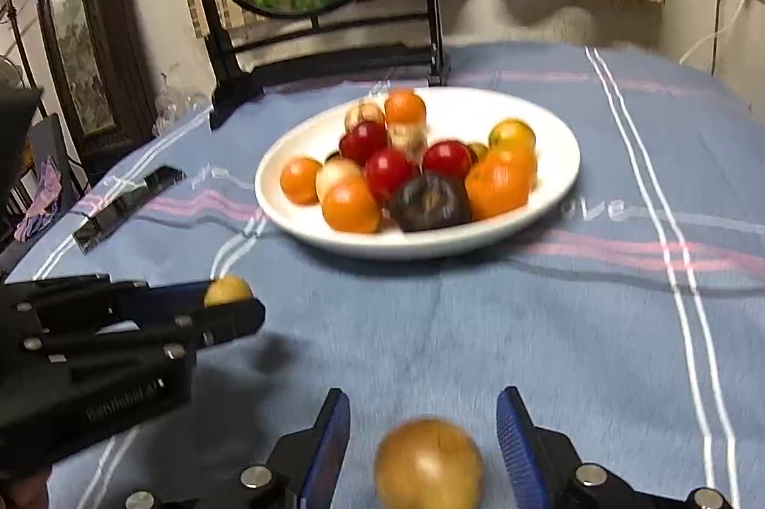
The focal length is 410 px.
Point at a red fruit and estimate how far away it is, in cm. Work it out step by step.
Position in the image: (387, 169)
Edge pixels: (369, 188), (405, 155)
Apparent span = √((405 - 369)² + (188 - 155)²) = 49 px
Actual span ≈ 3.0 cm
Distance = focal length · actual span / apparent span = 410 · 3.0 / 49 = 25.1 cm
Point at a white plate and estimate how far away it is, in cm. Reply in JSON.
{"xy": [457, 112], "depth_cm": 37.7}
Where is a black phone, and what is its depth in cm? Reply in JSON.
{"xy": [99, 226], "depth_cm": 35.7}
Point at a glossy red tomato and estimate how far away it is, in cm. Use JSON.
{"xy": [369, 136], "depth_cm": 28.0}
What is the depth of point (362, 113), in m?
0.36
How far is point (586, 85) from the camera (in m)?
0.42
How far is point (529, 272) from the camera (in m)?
0.23
